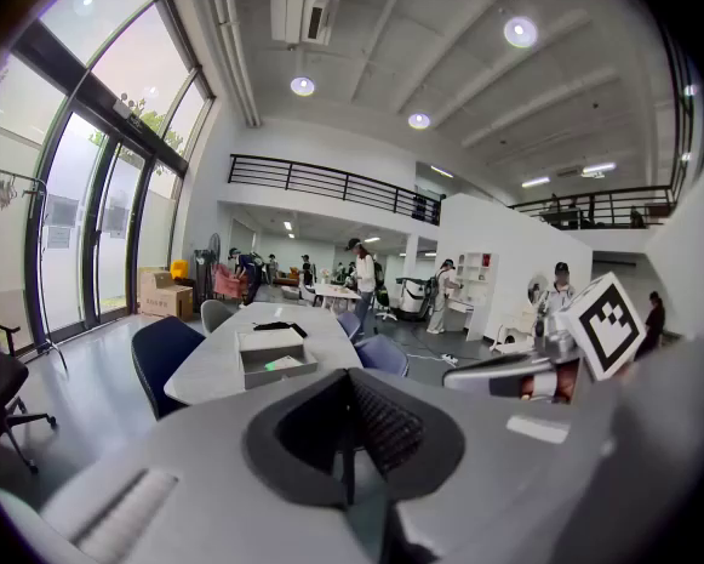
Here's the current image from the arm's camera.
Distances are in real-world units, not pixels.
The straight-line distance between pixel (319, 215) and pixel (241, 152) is 2.61 m.
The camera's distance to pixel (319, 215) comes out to 4.15 m.
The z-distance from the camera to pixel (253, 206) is 3.96 m.
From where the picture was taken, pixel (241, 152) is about 3.52 m away.
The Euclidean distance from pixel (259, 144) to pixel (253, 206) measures 1.62 m.
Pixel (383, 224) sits 4.46 m from the camera.
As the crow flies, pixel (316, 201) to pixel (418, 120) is 3.22 m.
